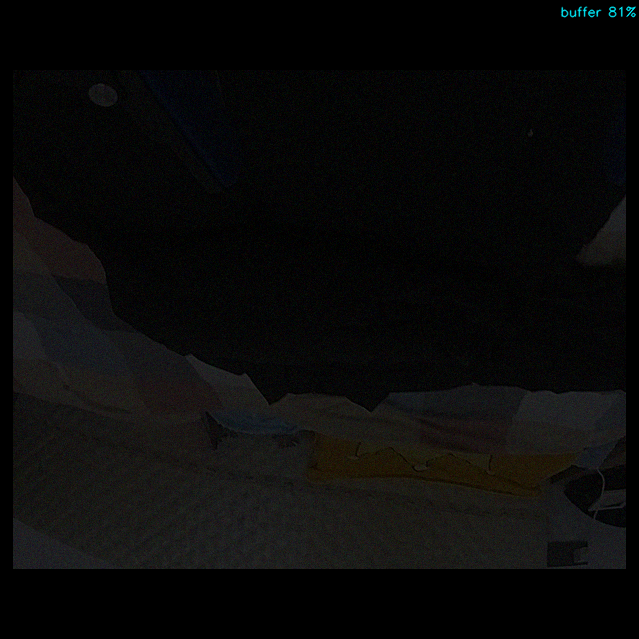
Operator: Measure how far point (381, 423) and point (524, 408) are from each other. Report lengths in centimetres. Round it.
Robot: 28 cm
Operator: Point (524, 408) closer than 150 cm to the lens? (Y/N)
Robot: Y
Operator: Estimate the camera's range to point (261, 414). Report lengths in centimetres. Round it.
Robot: 100 cm
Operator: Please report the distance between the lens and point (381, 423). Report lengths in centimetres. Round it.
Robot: 85 cm
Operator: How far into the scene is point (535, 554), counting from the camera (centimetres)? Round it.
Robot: 102 cm
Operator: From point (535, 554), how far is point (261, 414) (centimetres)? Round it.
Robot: 86 cm
